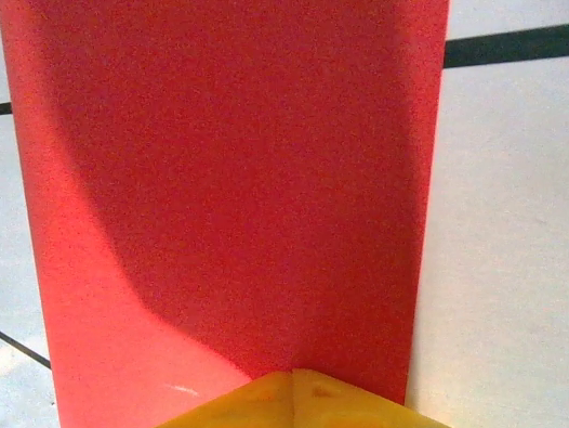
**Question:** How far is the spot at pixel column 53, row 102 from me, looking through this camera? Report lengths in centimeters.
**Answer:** Approximately 13.1 centimeters

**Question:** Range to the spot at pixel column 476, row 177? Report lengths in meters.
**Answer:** Approximately 0.065 meters

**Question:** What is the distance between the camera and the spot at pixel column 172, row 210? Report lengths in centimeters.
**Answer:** Approximately 10.5 centimeters

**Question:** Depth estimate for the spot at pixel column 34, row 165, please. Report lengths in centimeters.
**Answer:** Approximately 14.6 centimeters

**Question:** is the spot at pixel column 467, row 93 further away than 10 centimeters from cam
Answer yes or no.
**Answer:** No

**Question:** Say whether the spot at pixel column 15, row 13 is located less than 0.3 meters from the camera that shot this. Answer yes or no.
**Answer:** Yes

